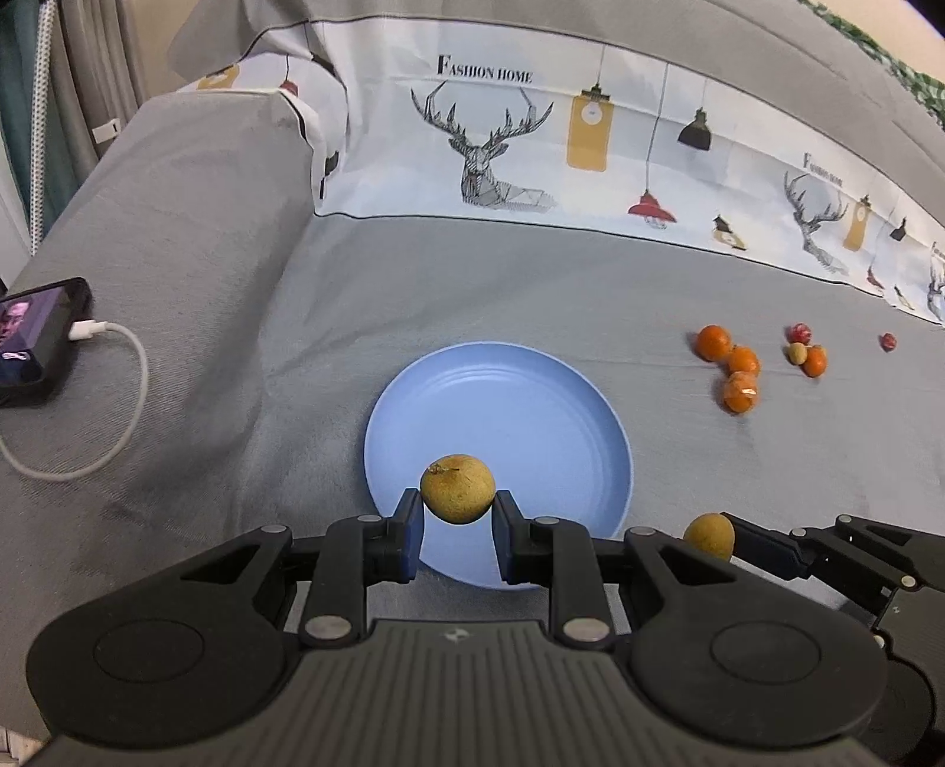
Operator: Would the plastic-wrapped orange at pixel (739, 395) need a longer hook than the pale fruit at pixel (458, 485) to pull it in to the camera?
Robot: yes
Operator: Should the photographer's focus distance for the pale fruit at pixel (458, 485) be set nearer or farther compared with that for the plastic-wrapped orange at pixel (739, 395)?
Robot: nearer
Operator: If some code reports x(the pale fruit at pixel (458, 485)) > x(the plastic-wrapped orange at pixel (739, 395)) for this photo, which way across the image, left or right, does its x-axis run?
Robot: left
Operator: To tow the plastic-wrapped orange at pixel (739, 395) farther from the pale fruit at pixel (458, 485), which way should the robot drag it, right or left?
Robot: right
